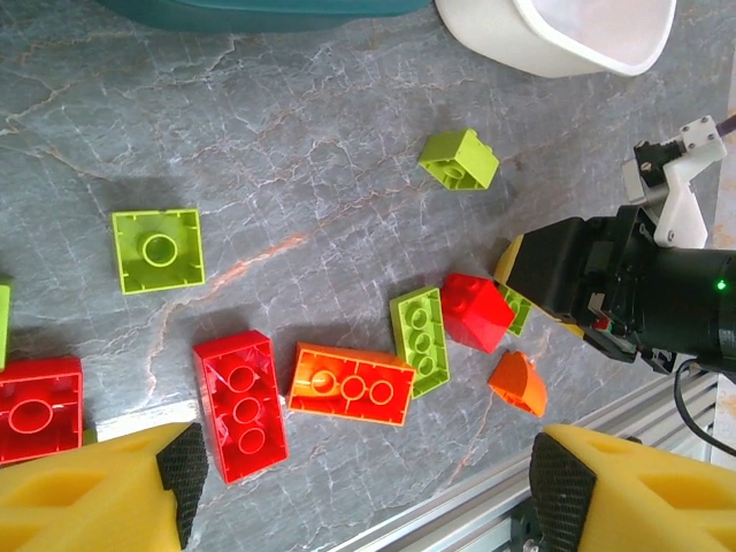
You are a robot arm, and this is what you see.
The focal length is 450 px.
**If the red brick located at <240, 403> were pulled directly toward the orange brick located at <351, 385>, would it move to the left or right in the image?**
Right.

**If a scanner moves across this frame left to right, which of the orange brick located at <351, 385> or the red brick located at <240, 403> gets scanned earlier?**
The red brick.

